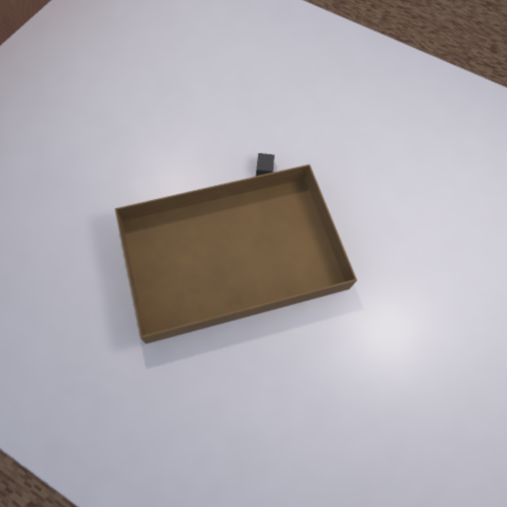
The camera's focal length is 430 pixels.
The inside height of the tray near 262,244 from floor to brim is 4 centimeters.
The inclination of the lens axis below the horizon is 67°.
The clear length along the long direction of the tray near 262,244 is 34 centimeters.
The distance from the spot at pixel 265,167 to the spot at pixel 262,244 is 15 centimeters.
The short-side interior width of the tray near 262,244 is 22 centimeters.
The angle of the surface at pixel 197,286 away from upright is 90°.
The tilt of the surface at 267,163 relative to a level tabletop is 0°.
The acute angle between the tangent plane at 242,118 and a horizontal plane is 0°.
